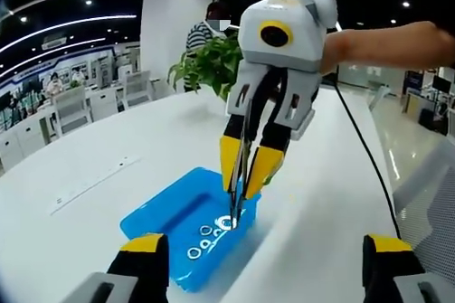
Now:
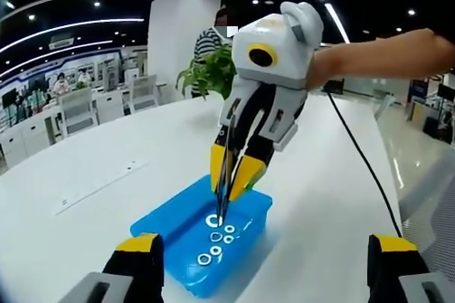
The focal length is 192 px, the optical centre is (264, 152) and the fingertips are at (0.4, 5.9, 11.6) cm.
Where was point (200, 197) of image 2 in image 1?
[190, 190]
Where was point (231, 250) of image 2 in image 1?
[221, 243]
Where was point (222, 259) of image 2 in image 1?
[211, 252]
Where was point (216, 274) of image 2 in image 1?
[205, 268]
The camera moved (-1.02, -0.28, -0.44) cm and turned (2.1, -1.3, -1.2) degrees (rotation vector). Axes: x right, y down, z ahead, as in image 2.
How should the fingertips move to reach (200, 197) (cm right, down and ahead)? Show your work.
Same point in image 1: (190, 190)
Lens distortion: small
With the camera's turn undone = (190, 190) rotated by (-2.1, 1.3, 1.2) degrees = (194, 195)
Disparity in x = 194 - 200 = -6 px, too small to triangulate
Depth by eye ≈ 29.1 cm
Right of the camera ≈ -10.4 cm
Down from the camera ≈ 7.3 cm
Offset = (right, down, depth) - fingertips = (-10.4, 7.3, 29.1) - (0.4, 5.9, 11.6) = (-10.8, 1.4, 17.5) cm
Would the fingertips close on that exact spot? no
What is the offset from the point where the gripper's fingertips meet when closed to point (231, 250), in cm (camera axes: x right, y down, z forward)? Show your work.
Same point in image 1: (221, 243)
Lens distortion: too large to triangulate
Depth by eye ≈ 18.7 cm
Right of the camera ≈ -3.7 cm
Down from the camera ≈ 10.7 cm
Offset = (right, down, depth) - fingertips = (-3.7, 10.7, 18.7) - (0.4, 5.9, 11.6) = (-4.1, 4.8, 7.1) cm
Would the fingertips close on that exact spot? no
